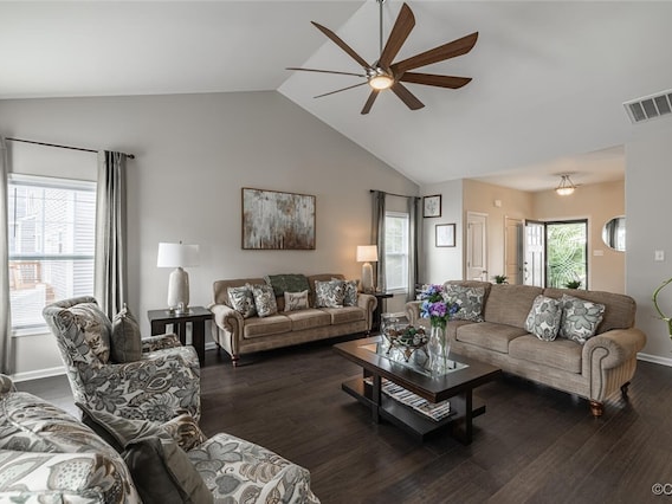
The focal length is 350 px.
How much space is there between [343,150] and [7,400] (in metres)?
5.27

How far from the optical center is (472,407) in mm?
2521

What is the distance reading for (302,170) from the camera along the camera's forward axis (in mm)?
5310

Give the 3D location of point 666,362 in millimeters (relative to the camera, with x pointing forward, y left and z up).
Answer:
(3751, -3708, -1239)

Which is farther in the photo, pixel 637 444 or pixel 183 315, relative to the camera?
pixel 183 315

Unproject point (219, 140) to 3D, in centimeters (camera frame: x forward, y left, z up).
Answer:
(461, 153, 147)

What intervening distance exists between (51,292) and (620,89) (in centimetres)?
626

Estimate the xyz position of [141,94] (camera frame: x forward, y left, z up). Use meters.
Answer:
(4.07, 2.24, 1.82)

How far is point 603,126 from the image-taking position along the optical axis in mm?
3912

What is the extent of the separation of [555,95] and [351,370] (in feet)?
12.3

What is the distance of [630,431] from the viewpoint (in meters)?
2.42

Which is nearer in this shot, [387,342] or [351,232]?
[387,342]

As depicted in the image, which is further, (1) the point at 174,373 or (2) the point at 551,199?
(2) the point at 551,199

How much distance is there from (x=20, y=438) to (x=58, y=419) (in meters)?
0.10

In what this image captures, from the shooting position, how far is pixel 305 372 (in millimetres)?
3681

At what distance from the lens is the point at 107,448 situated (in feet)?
2.81

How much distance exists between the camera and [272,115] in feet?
16.5

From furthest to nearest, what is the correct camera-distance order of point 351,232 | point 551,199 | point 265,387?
point 551,199 > point 351,232 > point 265,387

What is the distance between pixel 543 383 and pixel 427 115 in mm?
3552

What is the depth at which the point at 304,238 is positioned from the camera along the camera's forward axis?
5305 mm

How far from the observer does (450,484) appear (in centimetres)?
195

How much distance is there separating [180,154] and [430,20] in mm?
3184

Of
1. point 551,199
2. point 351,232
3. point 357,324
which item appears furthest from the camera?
point 551,199
